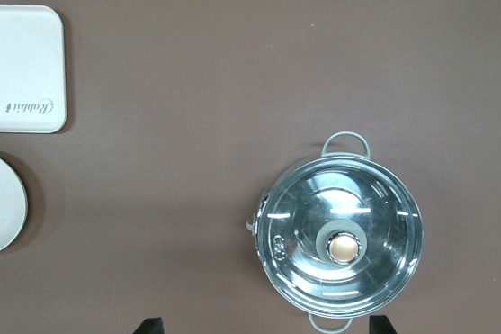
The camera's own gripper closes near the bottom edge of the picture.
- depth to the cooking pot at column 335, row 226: 0.472 m.
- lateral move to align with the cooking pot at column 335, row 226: Right: 0.075 m.
